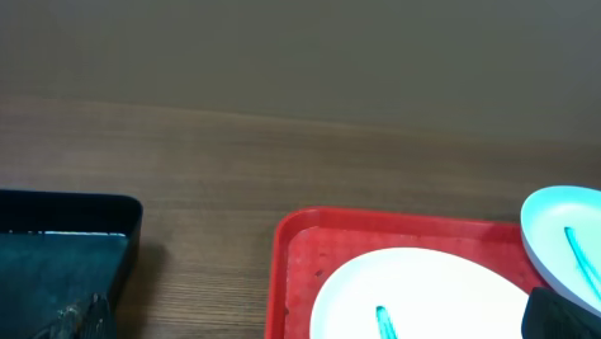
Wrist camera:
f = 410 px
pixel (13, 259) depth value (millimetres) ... 321
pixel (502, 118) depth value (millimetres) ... 634
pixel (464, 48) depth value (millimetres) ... 575
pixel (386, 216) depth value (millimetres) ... 398
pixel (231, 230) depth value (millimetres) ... 384
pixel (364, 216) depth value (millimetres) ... 397
